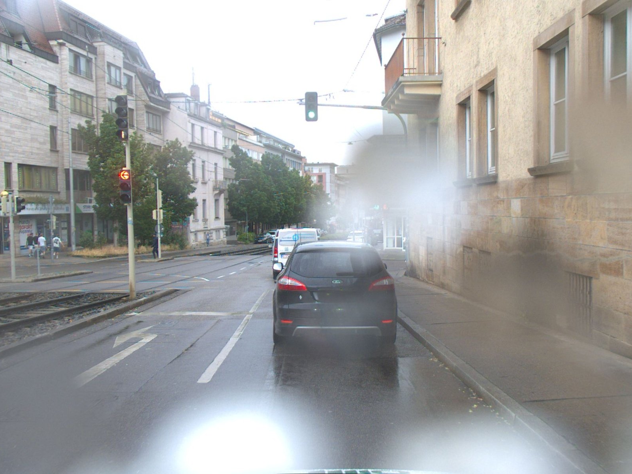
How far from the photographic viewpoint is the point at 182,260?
134 ft

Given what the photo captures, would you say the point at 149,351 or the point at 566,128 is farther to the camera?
the point at 566,128

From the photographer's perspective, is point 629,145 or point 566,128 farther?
point 566,128

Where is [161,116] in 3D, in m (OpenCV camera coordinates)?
(-16.80, -12.52, 69.61)

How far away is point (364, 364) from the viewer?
8.26 metres

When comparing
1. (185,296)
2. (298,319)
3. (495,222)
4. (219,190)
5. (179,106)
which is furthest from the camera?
(219,190)

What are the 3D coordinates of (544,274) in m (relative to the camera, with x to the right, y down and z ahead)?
(3.51, 0.55, 9.75)

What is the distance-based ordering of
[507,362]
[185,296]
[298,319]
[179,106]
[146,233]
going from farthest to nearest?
[179,106], [146,233], [185,296], [298,319], [507,362]

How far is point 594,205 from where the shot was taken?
8.04 meters

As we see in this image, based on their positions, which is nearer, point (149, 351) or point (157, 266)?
point (149, 351)

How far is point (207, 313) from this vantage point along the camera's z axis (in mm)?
13275

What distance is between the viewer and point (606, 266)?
778cm

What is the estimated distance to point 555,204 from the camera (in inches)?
368

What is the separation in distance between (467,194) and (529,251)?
13.5 feet

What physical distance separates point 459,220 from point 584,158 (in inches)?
283

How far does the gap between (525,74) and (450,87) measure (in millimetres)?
5574

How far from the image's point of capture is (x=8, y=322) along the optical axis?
1436cm

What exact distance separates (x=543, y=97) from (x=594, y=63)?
1802mm

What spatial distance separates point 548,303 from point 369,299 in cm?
314

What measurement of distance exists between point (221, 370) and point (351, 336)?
1812mm

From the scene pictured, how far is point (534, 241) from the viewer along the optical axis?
1024cm

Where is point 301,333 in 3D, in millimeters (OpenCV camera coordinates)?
(-187, 1205, 8392)

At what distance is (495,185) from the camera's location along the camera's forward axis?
1226 cm
